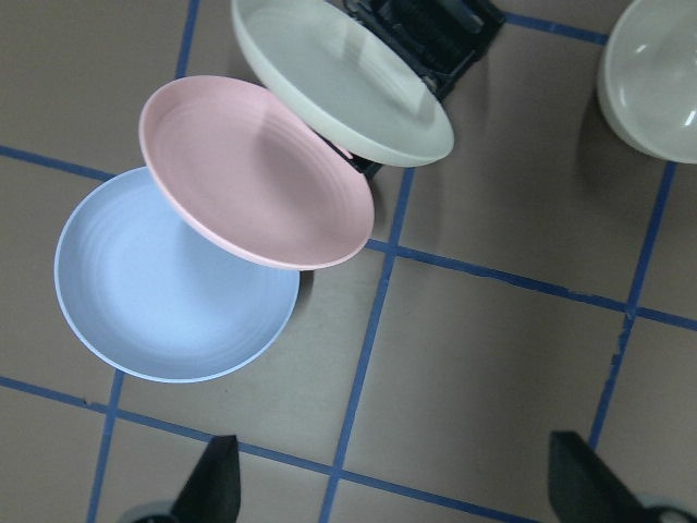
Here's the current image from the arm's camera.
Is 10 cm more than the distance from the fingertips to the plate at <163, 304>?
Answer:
No.
